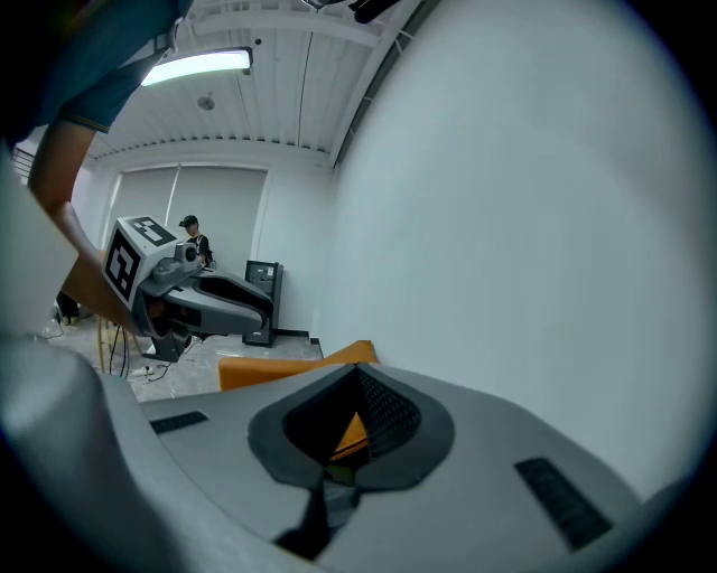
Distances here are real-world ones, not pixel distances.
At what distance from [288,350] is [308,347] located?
0.260 m

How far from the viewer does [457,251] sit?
13.58 inches

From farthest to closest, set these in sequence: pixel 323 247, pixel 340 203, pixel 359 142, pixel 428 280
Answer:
pixel 323 247
pixel 340 203
pixel 359 142
pixel 428 280

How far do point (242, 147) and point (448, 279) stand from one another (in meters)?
3.193

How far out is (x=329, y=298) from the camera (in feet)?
5.435

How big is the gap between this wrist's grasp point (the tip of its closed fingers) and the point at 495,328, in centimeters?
28.1

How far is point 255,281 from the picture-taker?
1.769 meters

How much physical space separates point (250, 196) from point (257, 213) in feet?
0.991

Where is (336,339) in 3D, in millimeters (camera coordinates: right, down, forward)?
(-184, 415, 1267)

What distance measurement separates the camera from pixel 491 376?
0.233 meters

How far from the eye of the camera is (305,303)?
231.6cm

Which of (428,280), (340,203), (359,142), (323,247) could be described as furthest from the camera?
(323,247)

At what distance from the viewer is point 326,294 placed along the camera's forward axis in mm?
1867

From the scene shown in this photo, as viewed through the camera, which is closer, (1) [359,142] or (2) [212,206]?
(1) [359,142]

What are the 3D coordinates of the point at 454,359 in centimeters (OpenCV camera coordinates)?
(19.9, 15.6, 31.5)

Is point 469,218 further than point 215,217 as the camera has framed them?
No

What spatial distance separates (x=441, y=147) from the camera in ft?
1.280

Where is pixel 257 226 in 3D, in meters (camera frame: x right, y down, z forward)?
(-1.433, -0.827, 2.063)

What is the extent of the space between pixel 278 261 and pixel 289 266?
0.574ft

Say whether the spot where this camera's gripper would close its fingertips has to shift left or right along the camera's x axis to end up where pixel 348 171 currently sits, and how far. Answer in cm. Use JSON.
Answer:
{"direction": "left", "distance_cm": 11.2}

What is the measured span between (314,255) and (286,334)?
119.8 cm

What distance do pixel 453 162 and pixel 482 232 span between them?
0.753 ft

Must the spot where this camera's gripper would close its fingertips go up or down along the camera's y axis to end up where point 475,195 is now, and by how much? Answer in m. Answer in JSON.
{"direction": "up", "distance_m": 0.251}

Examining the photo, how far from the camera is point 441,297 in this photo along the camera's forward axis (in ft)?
1.236

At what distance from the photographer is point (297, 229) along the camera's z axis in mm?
2219

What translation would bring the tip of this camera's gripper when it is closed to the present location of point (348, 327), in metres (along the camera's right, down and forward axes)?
(-0.063, 0.199, 0.907)
